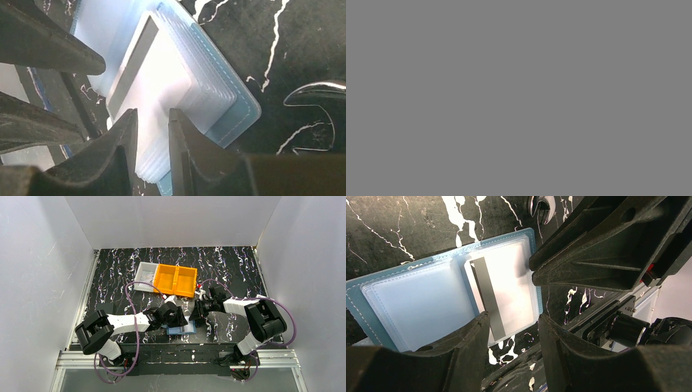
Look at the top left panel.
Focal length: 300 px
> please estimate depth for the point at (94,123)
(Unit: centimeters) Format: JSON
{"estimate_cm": 28.7}
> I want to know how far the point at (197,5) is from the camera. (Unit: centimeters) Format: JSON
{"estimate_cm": 15.5}
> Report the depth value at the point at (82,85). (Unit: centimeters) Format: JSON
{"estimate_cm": 27.9}
